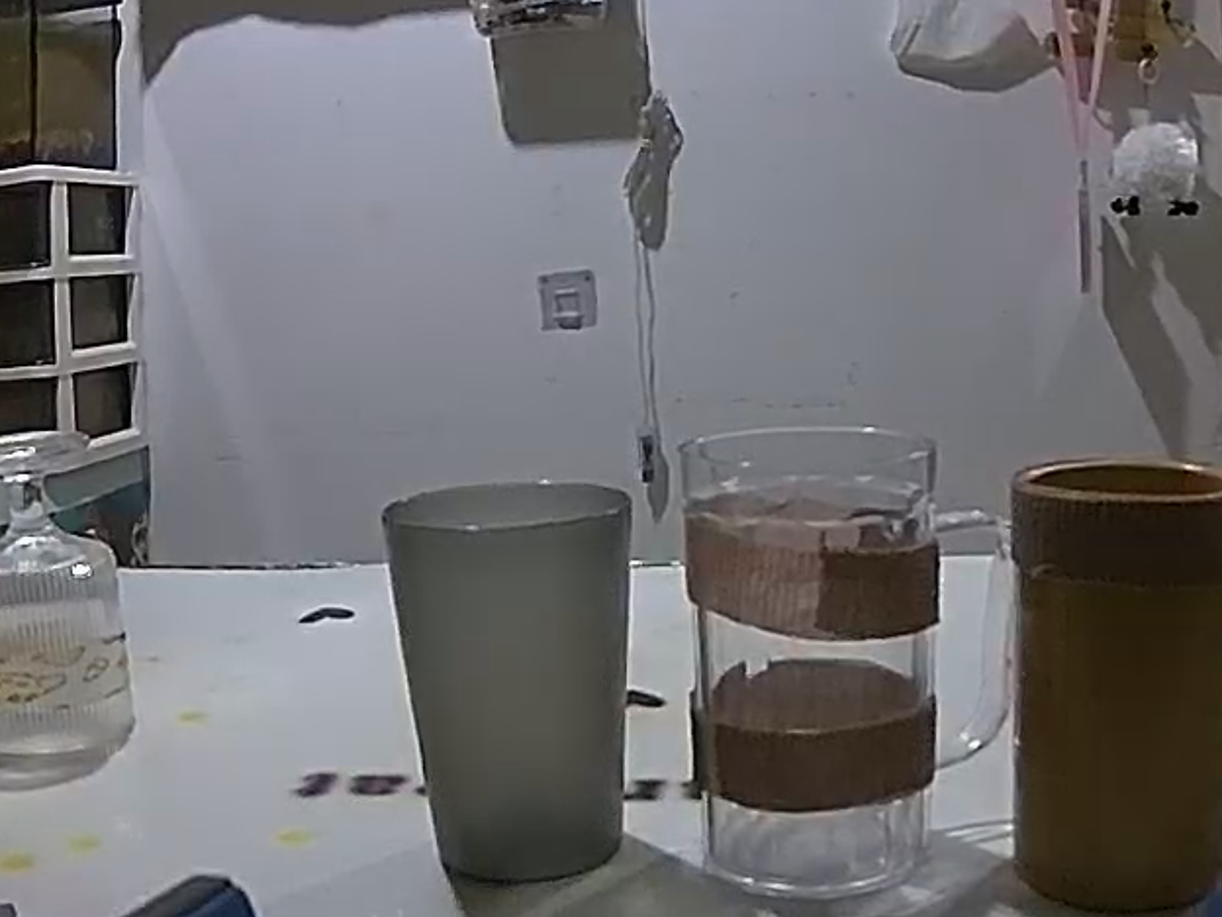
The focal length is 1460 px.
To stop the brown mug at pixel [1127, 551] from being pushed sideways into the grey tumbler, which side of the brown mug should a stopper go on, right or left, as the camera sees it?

left

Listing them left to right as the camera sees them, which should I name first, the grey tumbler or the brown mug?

the grey tumbler

